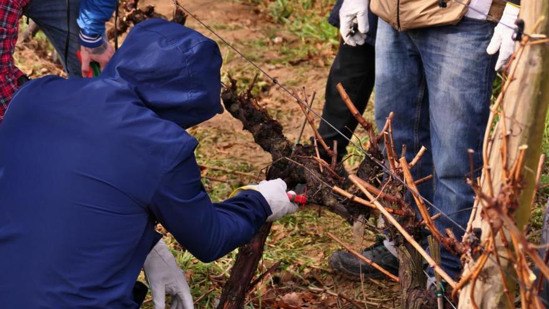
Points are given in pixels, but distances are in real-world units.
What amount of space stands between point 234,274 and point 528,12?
1.58 m

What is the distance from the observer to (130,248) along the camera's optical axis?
7.16 feet

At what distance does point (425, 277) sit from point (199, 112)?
952 millimetres

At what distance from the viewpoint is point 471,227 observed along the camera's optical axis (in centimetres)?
193

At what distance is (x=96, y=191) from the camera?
206cm

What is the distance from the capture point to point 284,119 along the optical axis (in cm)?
554

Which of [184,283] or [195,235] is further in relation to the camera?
[184,283]

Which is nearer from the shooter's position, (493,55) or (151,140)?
(151,140)

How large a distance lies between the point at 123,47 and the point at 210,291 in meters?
1.54

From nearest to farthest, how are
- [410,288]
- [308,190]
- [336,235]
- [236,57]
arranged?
[410,288] < [308,190] < [336,235] < [236,57]

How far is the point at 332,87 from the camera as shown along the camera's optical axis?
397 centimetres

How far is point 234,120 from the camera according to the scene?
556 cm

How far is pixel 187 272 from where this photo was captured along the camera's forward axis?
361 cm

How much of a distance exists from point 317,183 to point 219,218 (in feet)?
2.03

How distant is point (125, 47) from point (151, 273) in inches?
32.7

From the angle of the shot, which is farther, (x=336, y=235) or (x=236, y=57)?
(x=236, y=57)

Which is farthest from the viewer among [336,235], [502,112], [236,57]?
[236,57]

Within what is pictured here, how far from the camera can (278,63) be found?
6348 millimetres

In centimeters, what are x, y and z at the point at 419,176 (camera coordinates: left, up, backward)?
(-69, -11, -344)

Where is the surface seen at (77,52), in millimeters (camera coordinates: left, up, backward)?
(1080, 560, -3961)

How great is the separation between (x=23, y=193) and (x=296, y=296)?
1.61 meters

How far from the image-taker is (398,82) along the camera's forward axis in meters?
3.18

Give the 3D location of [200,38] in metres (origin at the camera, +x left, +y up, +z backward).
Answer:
(0.23, 0.36, -2.24)
